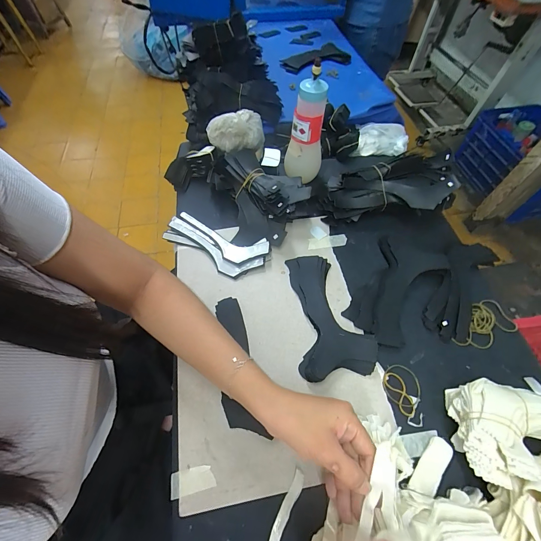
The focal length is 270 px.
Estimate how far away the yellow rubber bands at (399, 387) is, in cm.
37.1
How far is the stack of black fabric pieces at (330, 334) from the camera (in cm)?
41.3
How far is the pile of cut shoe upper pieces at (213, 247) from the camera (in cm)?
47.5
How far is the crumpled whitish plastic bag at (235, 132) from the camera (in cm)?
58.0
